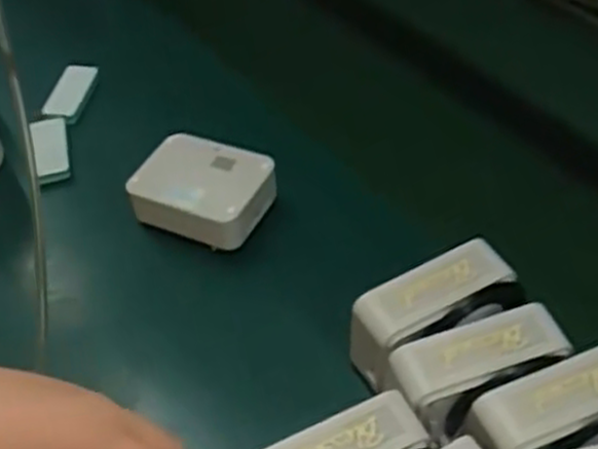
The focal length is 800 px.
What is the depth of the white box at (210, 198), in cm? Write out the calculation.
Opposite edges: (138, 168), (265, 214)
True size ≈ 13.5 cm
Size in pixels = √((265 - 138)² + (214 - 168)²) = 135 px
Depth = focal length × true size / size in pixels = 800 × 13.5 / 135 = 80.0 cm
